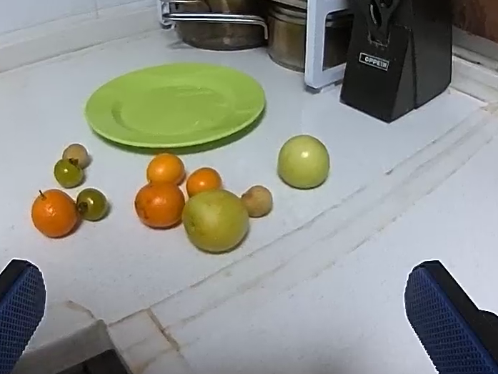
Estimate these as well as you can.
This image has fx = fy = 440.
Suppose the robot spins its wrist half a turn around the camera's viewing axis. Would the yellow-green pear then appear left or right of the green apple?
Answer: right
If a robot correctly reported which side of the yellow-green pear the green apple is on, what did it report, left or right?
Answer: right
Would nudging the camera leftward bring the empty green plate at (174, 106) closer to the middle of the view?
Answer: yes
